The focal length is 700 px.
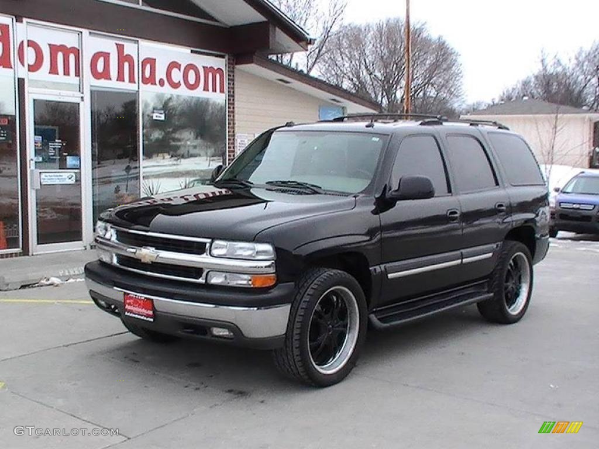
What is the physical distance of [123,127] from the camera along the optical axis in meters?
11.5

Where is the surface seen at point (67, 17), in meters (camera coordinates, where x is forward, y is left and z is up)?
(10.44, 3.46, 3.08)

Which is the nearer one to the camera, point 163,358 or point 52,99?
point 163,358

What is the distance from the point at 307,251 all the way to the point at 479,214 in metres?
2.46

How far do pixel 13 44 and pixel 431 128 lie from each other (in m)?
6.45

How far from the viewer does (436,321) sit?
290 inches

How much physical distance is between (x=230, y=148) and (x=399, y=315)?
8270 mm

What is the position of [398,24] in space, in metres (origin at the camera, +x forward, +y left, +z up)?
(49.50, -6.97, 14.12)

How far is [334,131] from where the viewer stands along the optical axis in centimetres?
633

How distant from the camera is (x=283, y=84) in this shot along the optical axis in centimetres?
1436

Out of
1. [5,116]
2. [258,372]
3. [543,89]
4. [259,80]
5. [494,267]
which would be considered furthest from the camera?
[543,89]

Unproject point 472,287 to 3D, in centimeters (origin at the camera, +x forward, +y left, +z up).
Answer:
(679, -168, -62)

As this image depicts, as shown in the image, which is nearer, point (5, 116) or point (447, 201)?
point (447, 201)

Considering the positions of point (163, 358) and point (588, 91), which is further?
point (588, 91)

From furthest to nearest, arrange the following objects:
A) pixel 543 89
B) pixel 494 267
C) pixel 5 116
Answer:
pixel 543 89
pixel 5 116
pixel 494 267

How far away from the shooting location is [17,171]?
32.7 feet

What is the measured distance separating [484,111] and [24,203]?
41126mm

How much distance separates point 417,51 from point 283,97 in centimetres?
3866

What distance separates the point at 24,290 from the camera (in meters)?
8.63

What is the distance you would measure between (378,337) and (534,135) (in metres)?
41.7

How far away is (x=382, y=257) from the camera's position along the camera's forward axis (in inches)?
218

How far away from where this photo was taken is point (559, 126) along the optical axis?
4366 centimetres

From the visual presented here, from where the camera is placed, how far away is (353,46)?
48375 millimetres
